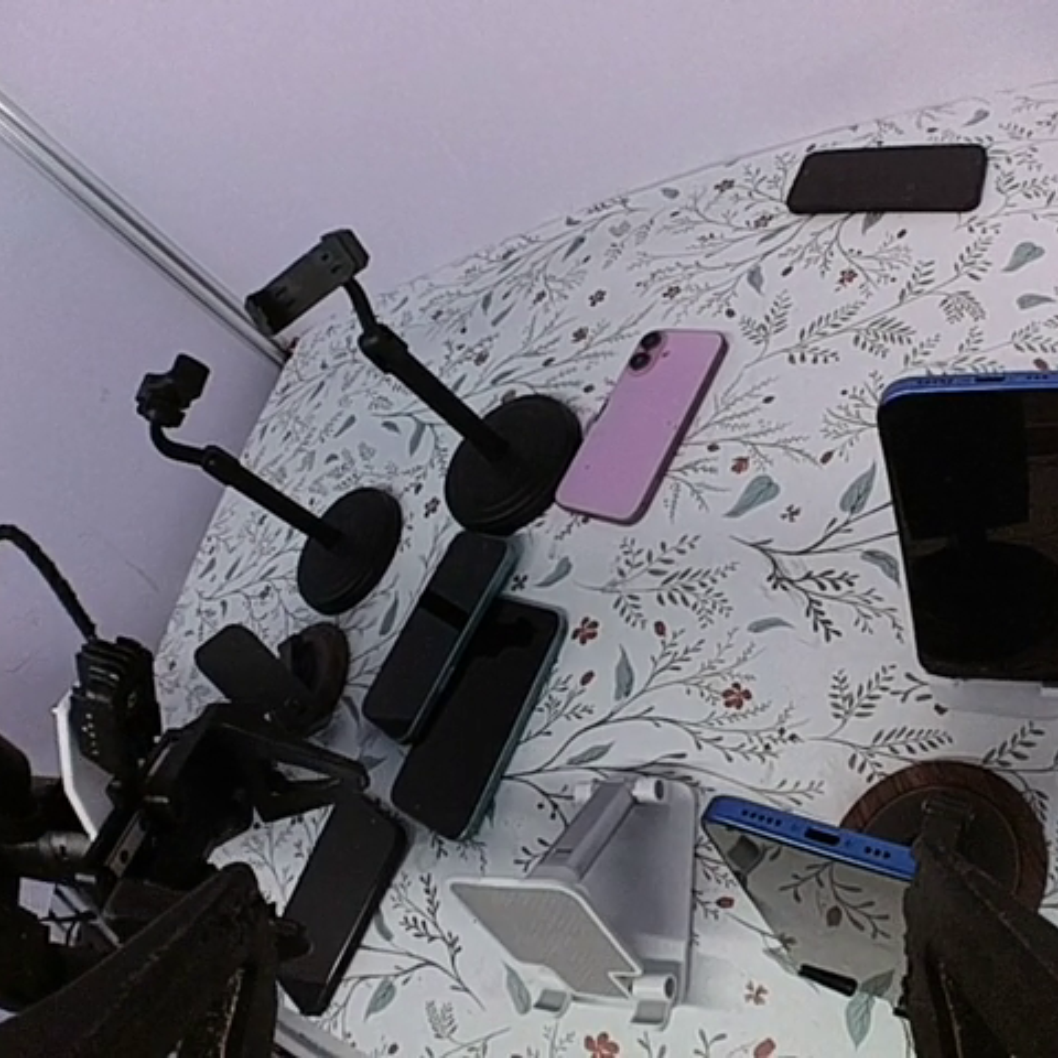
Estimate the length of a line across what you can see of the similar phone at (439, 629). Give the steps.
Real size ≈ 14.3 cm
Endpoints: (384, 731), (490, 538)
Size in pixels = √((490 - 384)² + (731 - 538)²) = 220 px
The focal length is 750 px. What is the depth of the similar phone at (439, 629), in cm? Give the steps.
Depth = focal length · real size / size in pixels = 750 · 14.3 / 220 = 48.8 cm
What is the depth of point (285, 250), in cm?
80.8
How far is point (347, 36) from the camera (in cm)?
54.8
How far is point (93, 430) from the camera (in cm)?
75.5
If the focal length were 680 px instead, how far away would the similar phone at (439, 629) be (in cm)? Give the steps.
Depth = focal length · real size / size in pixels = 680 · 14.3 / 220 = 44.2 cm
